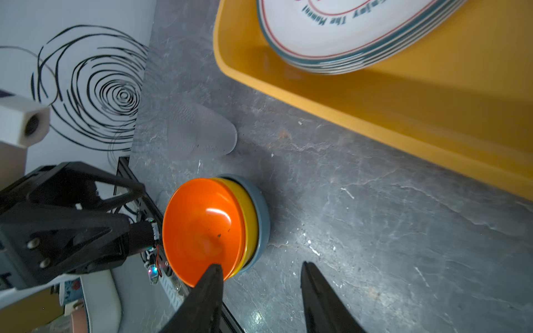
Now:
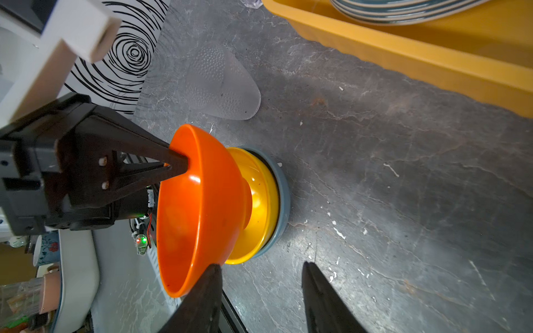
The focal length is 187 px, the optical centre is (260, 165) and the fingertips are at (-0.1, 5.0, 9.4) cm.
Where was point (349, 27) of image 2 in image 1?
[282, 94]
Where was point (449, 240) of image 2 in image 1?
[398, 250]
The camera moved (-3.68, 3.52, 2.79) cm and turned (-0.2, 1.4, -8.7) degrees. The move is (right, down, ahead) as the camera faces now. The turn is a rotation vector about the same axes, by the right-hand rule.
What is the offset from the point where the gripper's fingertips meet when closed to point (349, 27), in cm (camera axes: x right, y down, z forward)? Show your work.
Same point in image 1: (282, 94)
Lens distortion: small
Corrected for the turn = (282, 94) rotated by (0.2, -1.4, 8.7) degrees = (288, 97)
Shift in y = 97 − 27 = 70 px
Pixels from centre = 97 − 165 = -68 px
Depth = (focal length × move down − pixels from centre × move ahead) / shift = (187 × 3.52 − (-68) × 2.79) / 70 = (658.24 − (-189.72)) / 70 = 847.96 / 70 = 12.1 cm
Right of the camera ≈ 5.8 cm
Down from the camera ≈ -8.4 cm
Offset = (right, down, depth) − fingertips = (5.8, -8.4, 12.1) − (-0.1, 5.0, 9.4) = (5.9, -13.4, 2.7) cm
Would closing now pinch that exact spot? no
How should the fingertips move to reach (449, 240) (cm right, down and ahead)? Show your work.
Same point in image 1: (398, 250)
Lens distortion: small
Corrected for the turn = (398, 250) rotated by (0.2, -1.4, 8.7) degrees = (377, 267)
Shift in x = 377 − 449 = -72 px
Pixels from centre = 377 − 260 = 117 px
Depth = (focal length × move right − pixels from centre × move ahead) / shift = (187 × (-3.68) − 117 × 2.79) / (-72) = (-688.16 − 326.43) / (-72) = -1014.59 / (-72) = 14.1 cm
Right of the camera ≈ 14.3 cm
Down from the camera ≈ 5.3 cm
Offset = (right, down, depth) − fingertips = (14.3, 5.3, 14.1) − (-0.1, 5.0, 9.4) = (14.4, 0.3, 4.7) cm
Would closing now pinch that exact spot? no
